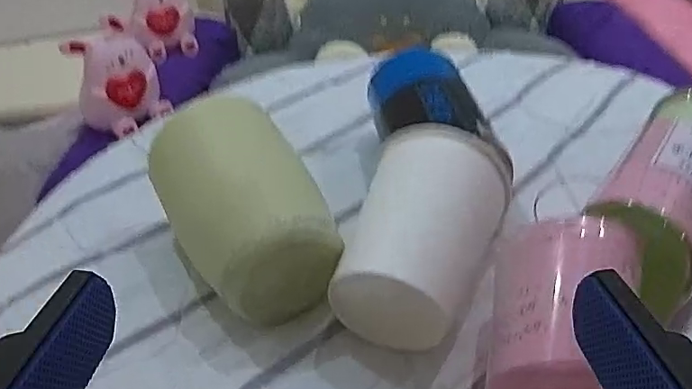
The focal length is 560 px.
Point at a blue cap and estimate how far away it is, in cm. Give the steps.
Location: (404, 71)
Edges: (369, 88), (446, 57)
Size in pixels = √((446 - 369)² + (88 - 57)²) = 83 px
Physical size ≈ 5.3 cm
Distance from the camera = focal length × physical size / size in pixels = 560 × 5.3 / 83 = 35.8 cm
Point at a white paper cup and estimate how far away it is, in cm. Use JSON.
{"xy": [425, 242], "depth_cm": 21.8}
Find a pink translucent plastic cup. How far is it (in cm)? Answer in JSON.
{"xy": [542, 322], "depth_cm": 17.6}
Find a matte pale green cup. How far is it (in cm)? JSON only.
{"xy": [240, 211], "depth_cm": 23.5}
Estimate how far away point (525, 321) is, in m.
0.18
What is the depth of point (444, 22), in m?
0.90
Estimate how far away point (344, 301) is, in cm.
22.1
